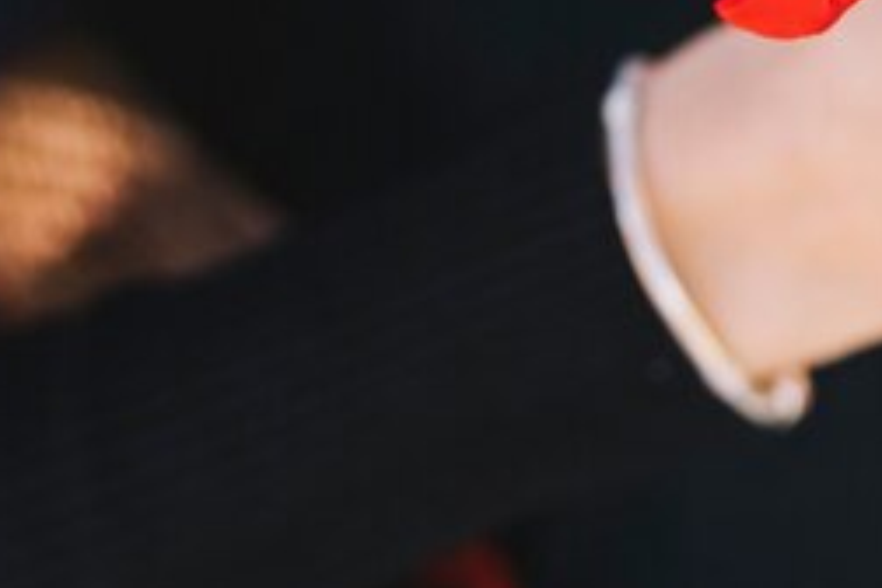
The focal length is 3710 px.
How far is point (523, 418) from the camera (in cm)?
62.3
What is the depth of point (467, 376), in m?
0.623
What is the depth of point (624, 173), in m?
0.607
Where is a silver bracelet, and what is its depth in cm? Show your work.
Position in the image: (666, 274)
Endpoints: (607, 92), (757, 425)
Size in pixels = √((757 − 607)² + (425 − 92)²) = 365 px
True size ≈ 6.0 cm
Distance from the camera = focal length × true size ÷ size in pixels = 3710 × 6.0 ÷ 365 = 61.0 cm
